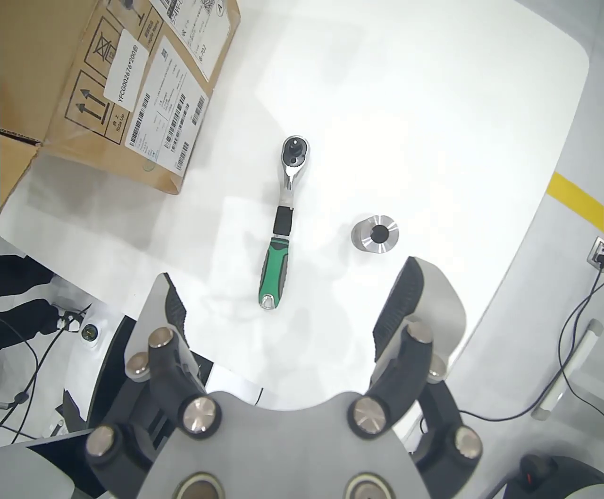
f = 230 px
distance camera to point (119,111) (m): 0.168
point (351,167) to point (205,172) dist (m): 0.184
point (72,25)-to-point (205,172) depth gap (m): 0.180
sensor-to-point (195,210) distance (m): 0.292
camera-to-point (487,181) distance (m): 0.262
lens-to-point (351,167) distance (m): 0.273
point (515,133) observed depth (m): 0.256
